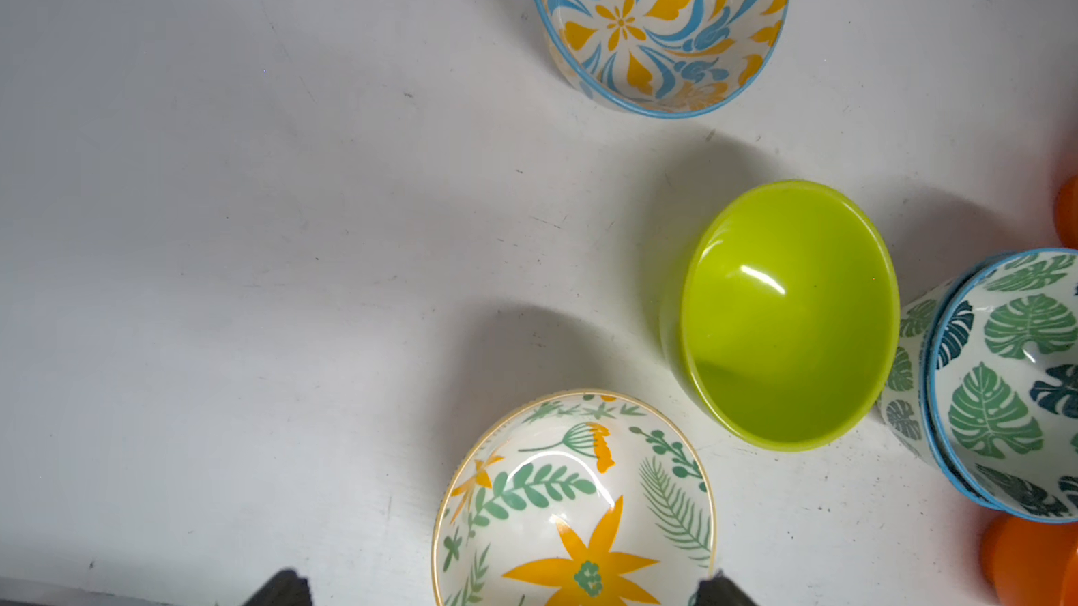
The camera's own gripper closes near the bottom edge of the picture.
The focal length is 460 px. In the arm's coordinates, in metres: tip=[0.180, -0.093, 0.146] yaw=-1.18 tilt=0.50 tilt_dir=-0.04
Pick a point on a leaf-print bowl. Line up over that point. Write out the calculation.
Leaf-print bowl: pixel (576, 518)
Spot straight below the gripper: (461, 471)
Error right in the picture ≈ 0.063 m
Error up in the picture ≈ -0.039 m
Picture right, in the arm's axes = (cos(yaw), sin(yaw)) = (cos(-1.18), sin(-1.18)) = (0.381, -0.925)
Picture up, in the arm's axes = (-sin(yaw), cos(yaw)) = (0.925, 0.381)
Move = error right × picture right + error up × picture up = 0.063 × (0.381, -0.925) + (-0.039) × (0.925, 0.381) = (-0.012, -0.073) m
New position = tip + move = (0.180, -0.093) + (-0.012, -0.073) = (0.168, -0.166) m
Length of the move = √((-0.012)² + (-0.073)²) = 0.074 m
Lined up already (within 0.02 m)? 0.074 ≥ 0.02, so no
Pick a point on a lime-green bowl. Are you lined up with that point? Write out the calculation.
Lime-green bowl: pixel (790, 307)
Spot straight below the gripper: (461, 471)
Error right in the picture ≈ 0.175 m
Error up in the picture ≈ 0.060 m
Picture right, in the arm's axes = (cos(yaw), sin(yaw)) = (cos(-1.18), sin(-1.18)) = (0.381, -0.925)
Picture up, in the arm's axes = (-sin(yaw), cos(yaw)) = (0.925, 0.381)
Move = error right × picture right + error up × picture up = 0.175 × (0.381, -0.925) + 0.060 × (0.925, 0.381) = (0.122, -0.139) m
New position = tip + move = (0.180, -0.093) + (0.122, -0.139) = (0.302, -0.232) m
Length of the move = √(0.122² + (-0.139)²) = 0.185 m
Lined up (within 0.02 m)? 0.185 ≥ 0.02, so no
